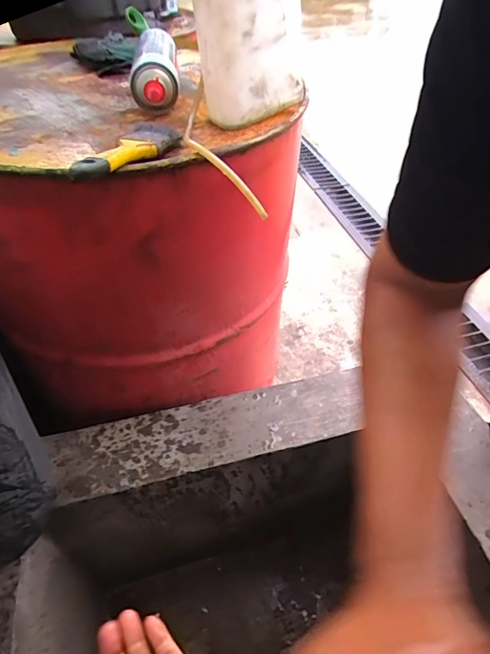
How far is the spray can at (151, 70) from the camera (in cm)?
58.4
